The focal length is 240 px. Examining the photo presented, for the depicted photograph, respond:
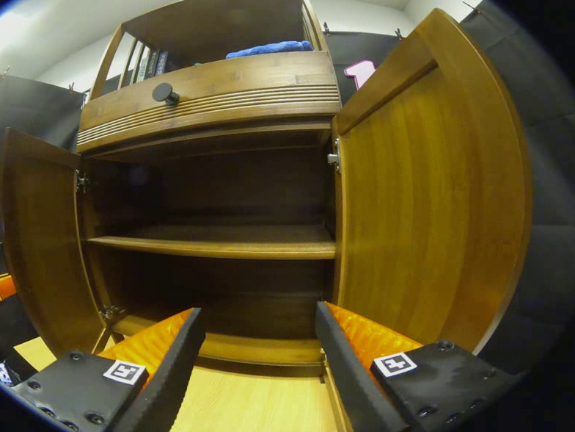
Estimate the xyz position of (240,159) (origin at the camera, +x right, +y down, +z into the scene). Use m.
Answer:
(-0.146, -0.204, 0.722)

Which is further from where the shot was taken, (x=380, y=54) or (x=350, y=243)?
(x=380, y=54)

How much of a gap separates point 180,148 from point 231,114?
0.183 metres

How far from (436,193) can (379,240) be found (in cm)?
10.7

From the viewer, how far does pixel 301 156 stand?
710mm

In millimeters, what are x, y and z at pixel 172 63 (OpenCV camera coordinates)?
(-366, -593, 567)

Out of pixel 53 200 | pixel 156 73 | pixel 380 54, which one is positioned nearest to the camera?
pixel 53 200

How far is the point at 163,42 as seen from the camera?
1.754ft

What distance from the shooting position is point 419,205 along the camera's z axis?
149 millimetres

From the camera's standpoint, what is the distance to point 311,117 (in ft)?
1.153

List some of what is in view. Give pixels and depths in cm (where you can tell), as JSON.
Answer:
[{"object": "wooden floor", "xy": [251, 417]}, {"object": "wooden shoe cabinet", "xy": [211, 98], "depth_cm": 35.2}, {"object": "black knob", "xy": [163, 92], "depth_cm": 31.3}, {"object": "blue cloth", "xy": [269, 49], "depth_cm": 36.3}]

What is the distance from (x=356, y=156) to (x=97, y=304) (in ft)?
2.227

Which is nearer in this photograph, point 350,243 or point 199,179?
point 350,243

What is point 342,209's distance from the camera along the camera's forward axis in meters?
0.348

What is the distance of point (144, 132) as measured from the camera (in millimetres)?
359

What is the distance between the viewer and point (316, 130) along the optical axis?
0.376 metres

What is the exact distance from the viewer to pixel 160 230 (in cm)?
56.8

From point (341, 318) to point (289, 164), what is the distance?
64.1 cm
